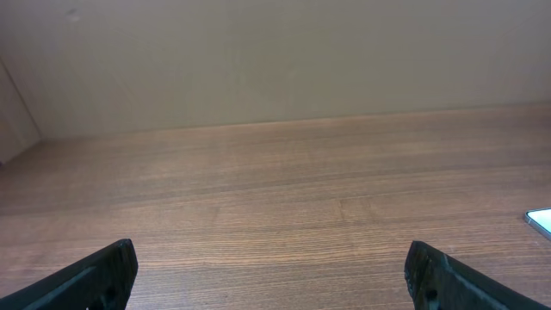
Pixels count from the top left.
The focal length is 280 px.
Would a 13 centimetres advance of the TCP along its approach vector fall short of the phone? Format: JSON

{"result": true}

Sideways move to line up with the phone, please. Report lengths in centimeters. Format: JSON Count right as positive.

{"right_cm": 29.6}

